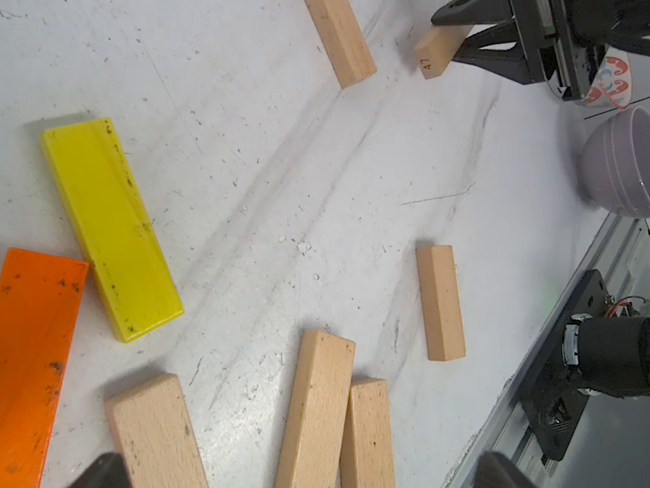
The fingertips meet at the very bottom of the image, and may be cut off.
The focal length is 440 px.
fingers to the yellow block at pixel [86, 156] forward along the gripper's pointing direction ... 11.5 cm
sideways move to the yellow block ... Left 8.7 cm
